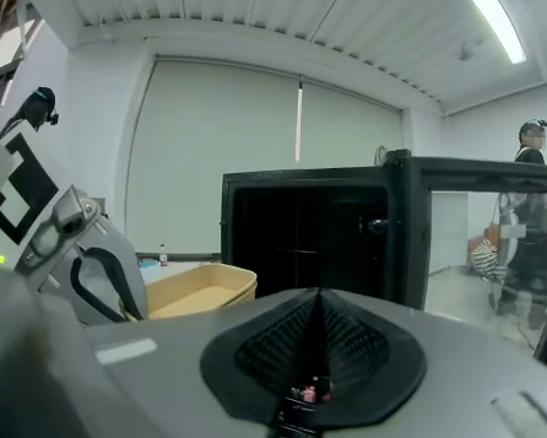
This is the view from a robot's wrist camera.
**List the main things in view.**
Black gripper fingers, open black box, yellowish tub, small bottle, grey robotic-looking device, black-and-white marker, window blinds, ceiling light, people

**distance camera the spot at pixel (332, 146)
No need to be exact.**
~2.3 metres.

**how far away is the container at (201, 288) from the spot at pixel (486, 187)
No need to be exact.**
~0.5 metres.

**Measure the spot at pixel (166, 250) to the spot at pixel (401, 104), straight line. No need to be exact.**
~4.0 metres.

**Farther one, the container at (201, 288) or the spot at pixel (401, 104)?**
The spot at pixel (401, 104).

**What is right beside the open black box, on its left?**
A yellowish plastic tub is just to the left of the black box.

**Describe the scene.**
A wide-angle view shows a room with white walls, pale window blinds and a bright ceiling light. Dark gripper fingers reach in from the bottom toward a grey surface, with an open black box and a yellowish tub beyond. People wearing dark headgear are partly visible at the left and right sides.

